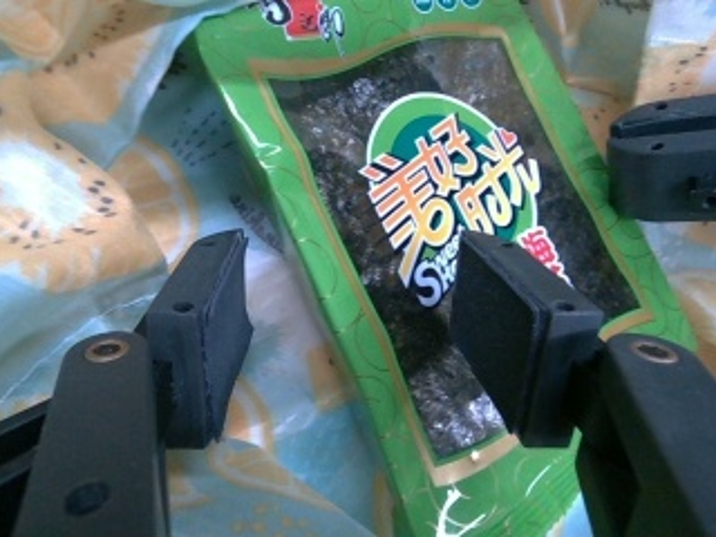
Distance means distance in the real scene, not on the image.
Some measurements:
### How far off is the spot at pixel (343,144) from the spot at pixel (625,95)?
Taking depth into account, the spot at pixel (625,95) and the spot at pixel (343,144) are 4.0 inches apart.

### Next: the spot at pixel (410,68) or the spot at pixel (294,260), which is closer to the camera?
Of the spot at pixel (410,68) and the spot at pixel (294,260), the camera is closer to the spot at pixel (294,260).

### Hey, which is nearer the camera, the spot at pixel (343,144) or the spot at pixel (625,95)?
Looking at the spot at pixel (343,144) and the spot at pixel (625,95), the camera sits closer to the spot at pixel (343,144).

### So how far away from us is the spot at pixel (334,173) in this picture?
The spot at pixel (334,173) appears at a camera distance of 4.3 inches.

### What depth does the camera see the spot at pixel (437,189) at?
Relative to the camera, the spot at pixel (437,189) sits at a depth of 4.8 inches.

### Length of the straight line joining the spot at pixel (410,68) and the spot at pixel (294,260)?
Measured point to point, the spot at pixel (410,68) and the spot at pixel (294,260) are 2.5 inches apart.

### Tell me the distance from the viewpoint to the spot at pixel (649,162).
In camera coordinates, the spot at pixel (649,162) has a depth of 5.1 inches.

